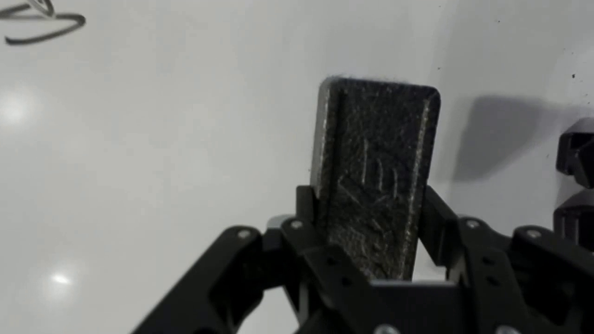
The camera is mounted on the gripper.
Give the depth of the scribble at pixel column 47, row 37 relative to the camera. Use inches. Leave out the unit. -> 8.4
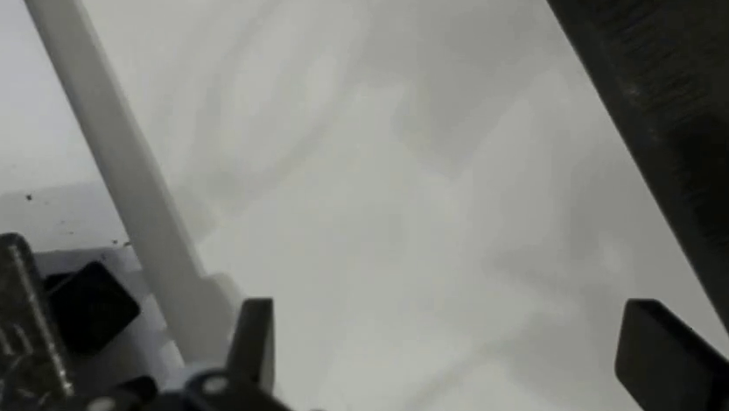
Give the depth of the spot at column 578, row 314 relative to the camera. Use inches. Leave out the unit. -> 24.6
